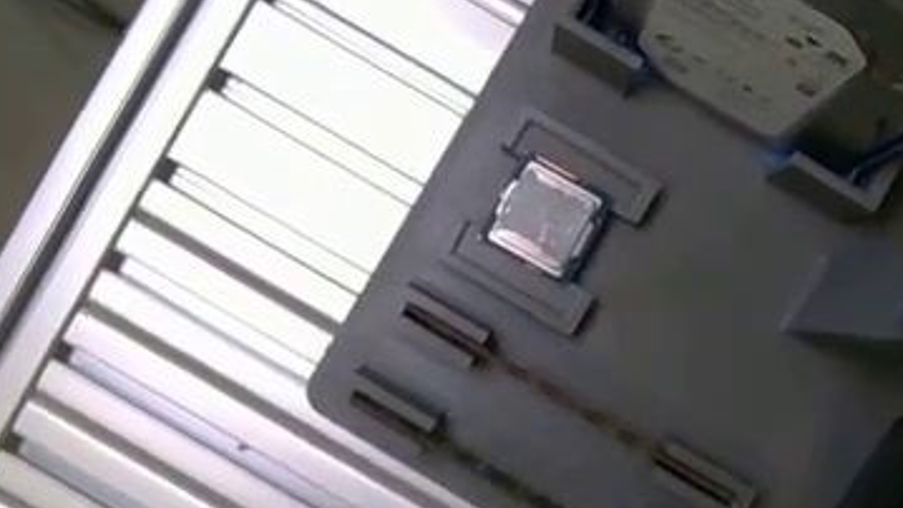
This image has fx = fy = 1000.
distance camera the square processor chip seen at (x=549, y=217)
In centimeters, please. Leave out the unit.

35.8

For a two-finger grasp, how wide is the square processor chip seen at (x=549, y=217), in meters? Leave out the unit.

0.037

